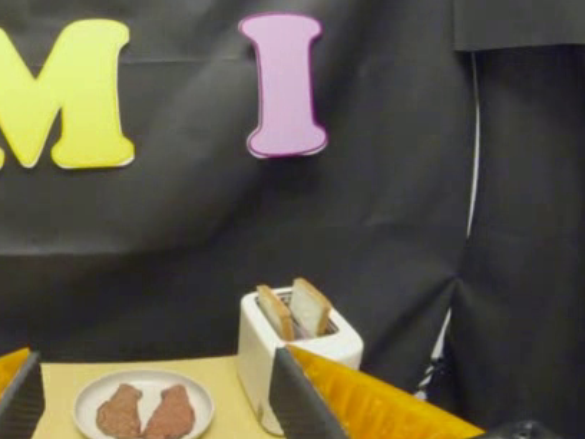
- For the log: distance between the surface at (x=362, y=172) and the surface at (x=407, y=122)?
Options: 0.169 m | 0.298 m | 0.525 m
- 0.169 m
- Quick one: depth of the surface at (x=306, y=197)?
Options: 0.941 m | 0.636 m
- 0.941 m
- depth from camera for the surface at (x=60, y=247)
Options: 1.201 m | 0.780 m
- 0.780 m
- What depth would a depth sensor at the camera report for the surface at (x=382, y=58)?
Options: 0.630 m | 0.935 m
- 0.935 m
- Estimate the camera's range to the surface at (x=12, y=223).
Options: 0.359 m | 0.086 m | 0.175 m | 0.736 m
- 0.736 m
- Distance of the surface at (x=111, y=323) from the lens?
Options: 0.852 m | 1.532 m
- 0.852 m
